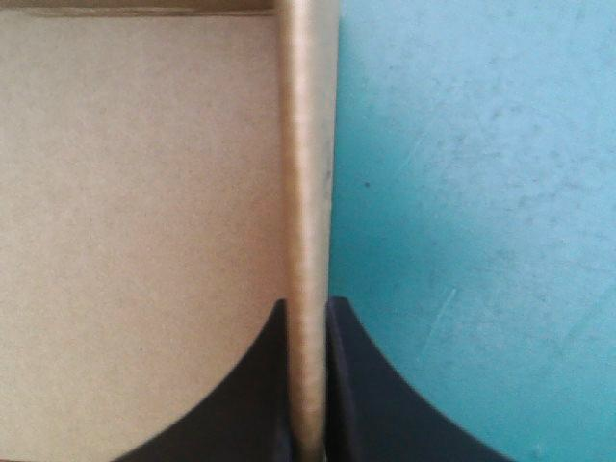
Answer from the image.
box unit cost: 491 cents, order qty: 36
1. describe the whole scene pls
The camera is very close to a blurry brown edge running top to bottom through the middle of the view. A flat tan surface fills the left side and a scuffed blue-teal surface fills the right. Dark gripper parts show at the bottom.
2. Which is nearest the camera out of pixel 365,352 and pixel 536,73? Reply in plain English.
Pixel 365,352 is the nearer one.
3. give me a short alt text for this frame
Close-up from a gripper camera of an upright brown edge between two flat surfaces of different colours.
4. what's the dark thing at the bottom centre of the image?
part of the gripper
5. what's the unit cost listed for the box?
491 cents
